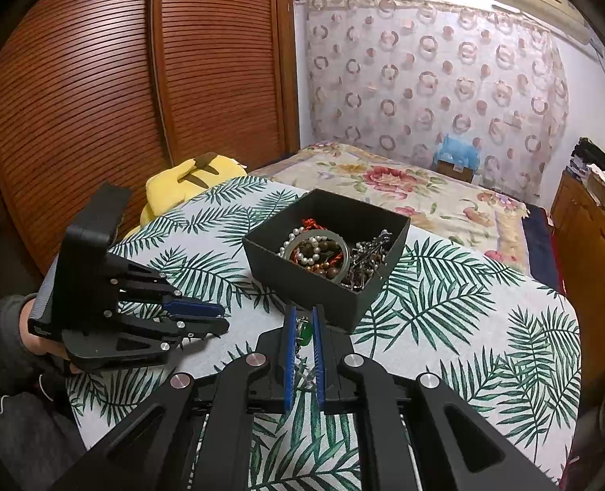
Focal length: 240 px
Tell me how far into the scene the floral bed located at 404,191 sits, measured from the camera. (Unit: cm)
102.4
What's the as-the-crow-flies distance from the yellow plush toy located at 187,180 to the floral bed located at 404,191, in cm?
89.5
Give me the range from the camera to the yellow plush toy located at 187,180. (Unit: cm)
70.0
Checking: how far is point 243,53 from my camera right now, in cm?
88.4
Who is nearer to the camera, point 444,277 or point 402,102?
point 444,277
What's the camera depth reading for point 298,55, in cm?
176.8
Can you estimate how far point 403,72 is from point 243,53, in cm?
132.2
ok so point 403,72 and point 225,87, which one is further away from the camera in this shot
point 403,72
